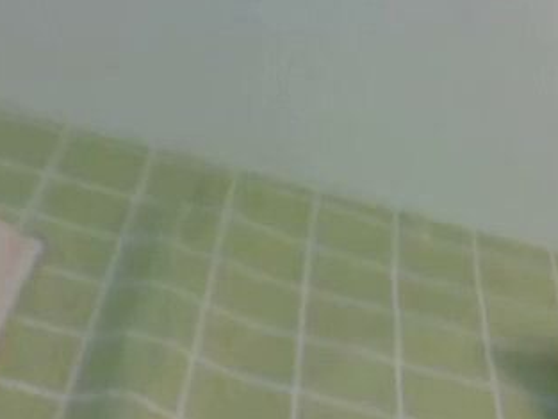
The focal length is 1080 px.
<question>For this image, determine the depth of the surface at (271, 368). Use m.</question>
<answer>It's roughly 0.492 metres from the lens.</answer>
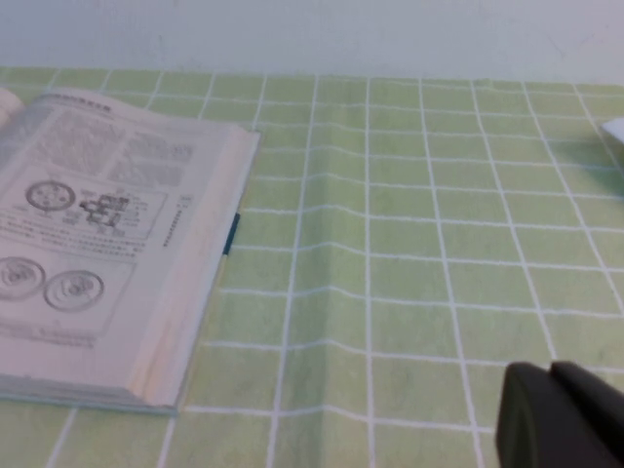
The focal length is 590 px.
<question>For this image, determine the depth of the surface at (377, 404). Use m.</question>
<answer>It's roughly 0.308 metres from the lens.</answer>
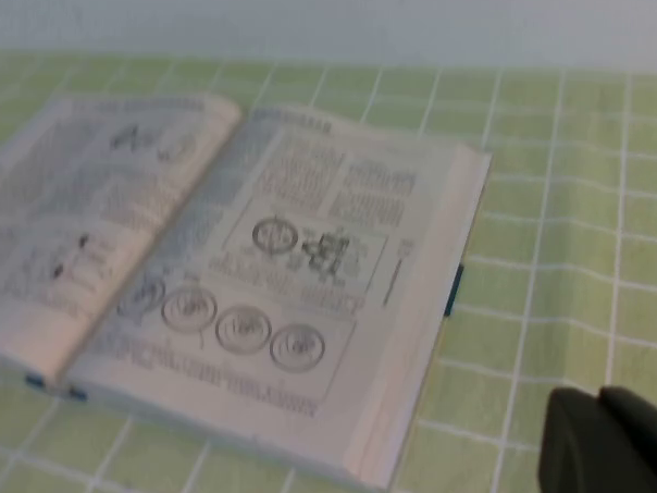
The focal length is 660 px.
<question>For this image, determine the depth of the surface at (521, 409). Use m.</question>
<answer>It's roughly 0.355 metres from the lens.</answer>
